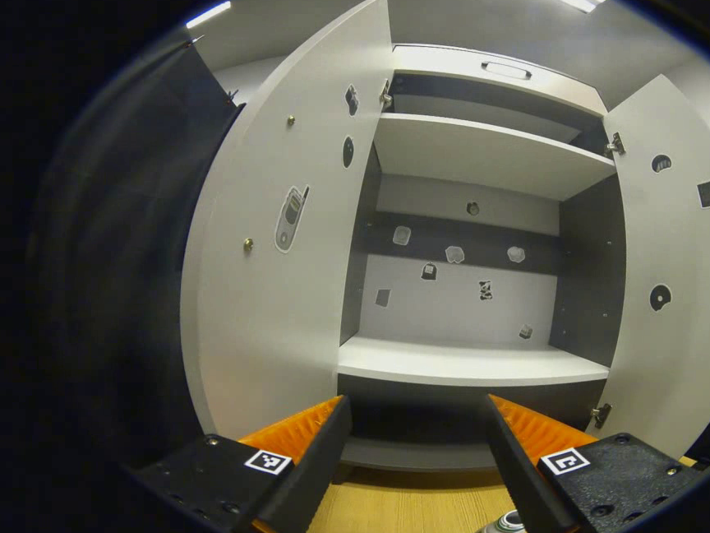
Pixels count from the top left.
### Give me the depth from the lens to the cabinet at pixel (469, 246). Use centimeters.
57.3

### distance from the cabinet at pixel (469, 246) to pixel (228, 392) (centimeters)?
58.2

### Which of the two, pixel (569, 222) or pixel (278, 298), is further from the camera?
pixel (569, 222)

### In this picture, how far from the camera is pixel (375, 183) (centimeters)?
57.2

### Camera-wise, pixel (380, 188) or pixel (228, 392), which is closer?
pixel (228, 392)

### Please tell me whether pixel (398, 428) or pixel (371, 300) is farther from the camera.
pixel (371, 300)

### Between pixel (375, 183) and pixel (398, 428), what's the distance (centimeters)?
61.4

